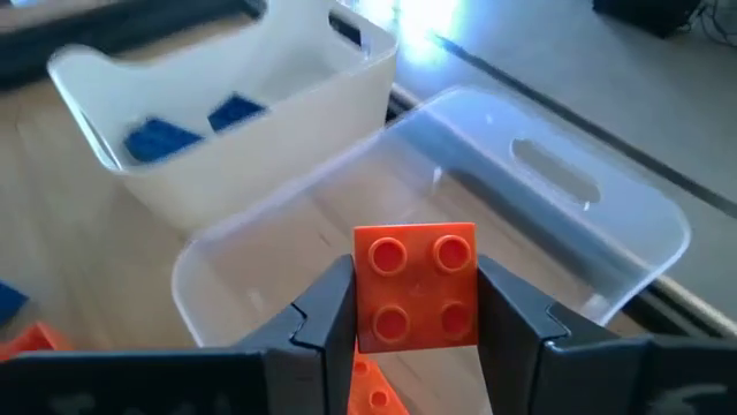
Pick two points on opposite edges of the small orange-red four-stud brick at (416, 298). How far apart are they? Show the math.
Physical size: about 3.1 cm
Edge pixels: (414, 223), (419, 349)
Size in the image = sqrt((419 - 414)^2 + (349 - 223)^2) = 126 px
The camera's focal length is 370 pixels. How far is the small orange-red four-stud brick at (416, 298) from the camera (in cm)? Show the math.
Depth = focal length * physical size / size in the image = 370 * 3.1 / 126 = 9.1 cm
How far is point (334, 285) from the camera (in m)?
0.08
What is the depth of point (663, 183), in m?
1.41
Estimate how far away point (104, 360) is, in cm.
3.5
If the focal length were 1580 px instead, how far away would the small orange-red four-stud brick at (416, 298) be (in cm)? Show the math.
Depth = focal length * physical size / size in the image = 1580 * 3.1 / 126 = 38.9 cm
